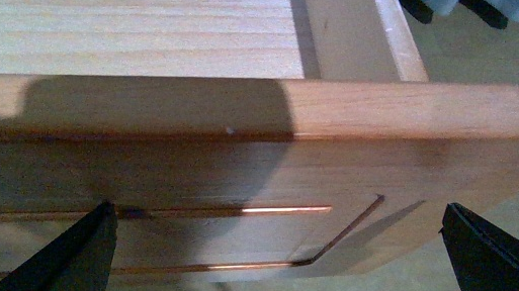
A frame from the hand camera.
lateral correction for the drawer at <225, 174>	left
